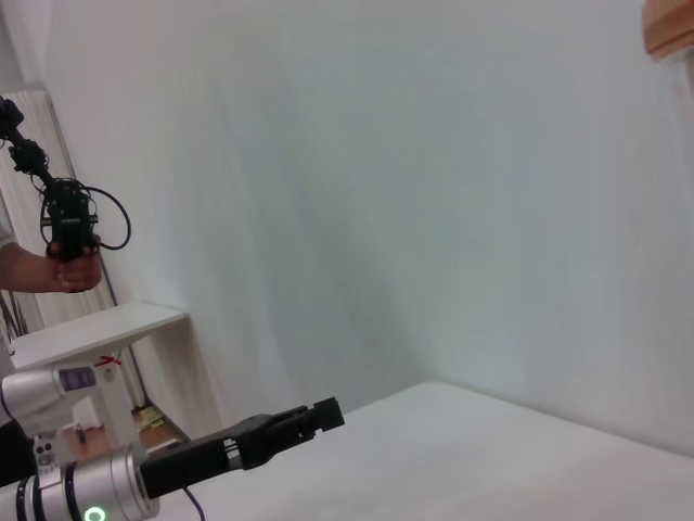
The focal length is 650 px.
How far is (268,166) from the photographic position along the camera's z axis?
4.137 ft

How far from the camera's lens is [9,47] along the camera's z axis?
3646mm

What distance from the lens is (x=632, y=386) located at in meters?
0.659

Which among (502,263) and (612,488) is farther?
(502,263)

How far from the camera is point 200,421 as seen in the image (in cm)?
229.2

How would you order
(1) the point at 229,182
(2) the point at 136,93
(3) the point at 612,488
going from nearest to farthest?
(3) the point at 612,488
(1) the point at 229,182
(2) the point at 136,93

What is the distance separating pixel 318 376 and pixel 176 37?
0.838 metres

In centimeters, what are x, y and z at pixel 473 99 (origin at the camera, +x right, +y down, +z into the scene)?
(13.4, -18.3, 74.0)

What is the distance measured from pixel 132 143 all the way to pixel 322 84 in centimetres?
126.6

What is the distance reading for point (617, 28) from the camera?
1.868ft

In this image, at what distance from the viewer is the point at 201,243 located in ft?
5.808

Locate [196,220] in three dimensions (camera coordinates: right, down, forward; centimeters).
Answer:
(-41.8, -11.0, 174.3)

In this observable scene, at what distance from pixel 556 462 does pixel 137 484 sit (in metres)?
0.403

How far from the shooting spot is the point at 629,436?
67.7 centimetres

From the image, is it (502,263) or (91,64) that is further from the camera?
(91,64)

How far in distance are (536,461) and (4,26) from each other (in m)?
3.928

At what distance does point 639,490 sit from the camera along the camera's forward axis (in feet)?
1.913

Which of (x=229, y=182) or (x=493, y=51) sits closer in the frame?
(x=493, y=51)

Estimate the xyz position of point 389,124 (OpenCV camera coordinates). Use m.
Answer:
(0.048, -0.186, 0.886)

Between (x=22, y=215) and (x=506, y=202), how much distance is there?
2973 mm

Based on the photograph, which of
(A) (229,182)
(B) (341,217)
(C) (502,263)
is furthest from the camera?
(A) (229,182)

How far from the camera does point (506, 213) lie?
74.2cm

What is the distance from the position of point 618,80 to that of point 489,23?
168 millimetres
